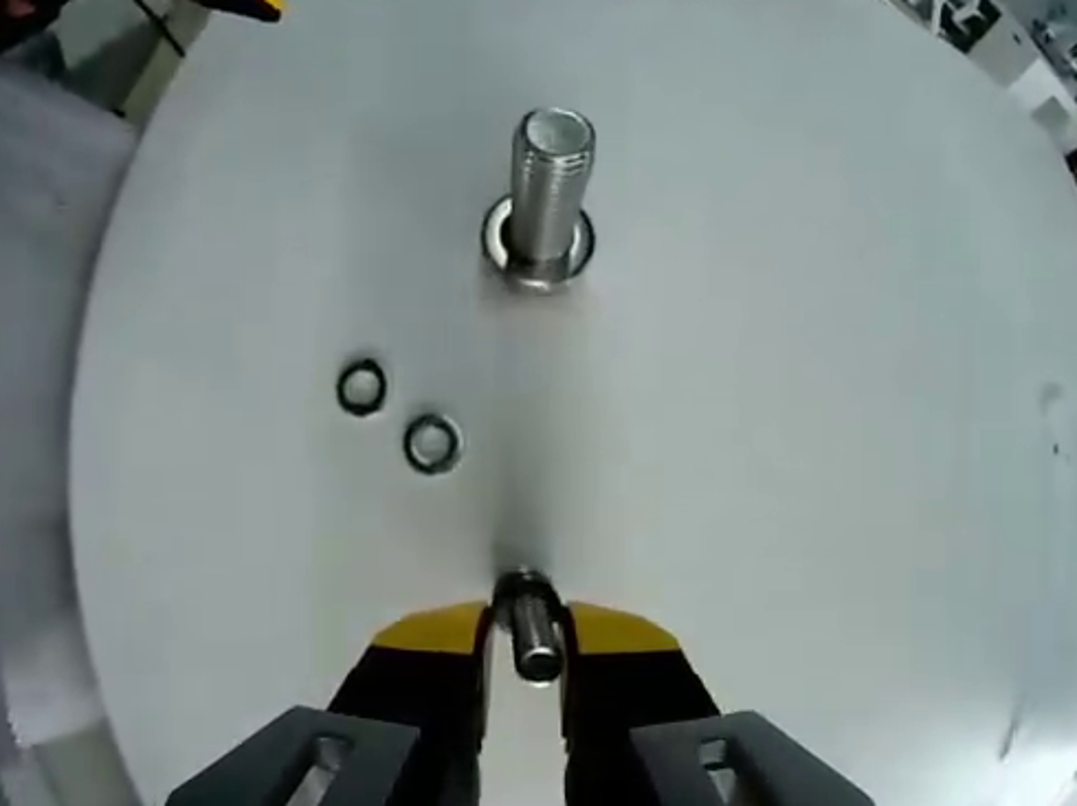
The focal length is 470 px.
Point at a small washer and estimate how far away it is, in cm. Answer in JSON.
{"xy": [431, 435], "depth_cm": 14.6}
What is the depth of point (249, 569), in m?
0.137
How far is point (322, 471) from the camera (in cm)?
14.4
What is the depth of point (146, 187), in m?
0.168
